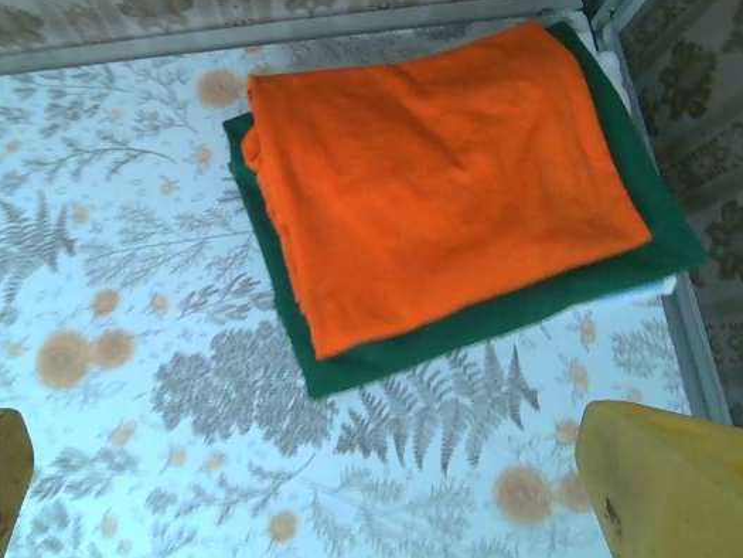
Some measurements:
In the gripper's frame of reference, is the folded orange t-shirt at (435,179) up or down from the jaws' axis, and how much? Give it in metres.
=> down by 0.06
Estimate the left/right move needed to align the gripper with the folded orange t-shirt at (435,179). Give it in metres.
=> right by 0.09
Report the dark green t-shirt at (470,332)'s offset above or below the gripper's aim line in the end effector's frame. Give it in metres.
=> down by 0.15
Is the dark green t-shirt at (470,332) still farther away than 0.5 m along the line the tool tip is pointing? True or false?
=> False.
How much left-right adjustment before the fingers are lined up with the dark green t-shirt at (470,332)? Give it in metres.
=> right by 0.12
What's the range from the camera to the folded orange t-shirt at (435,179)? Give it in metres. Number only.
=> 0.37
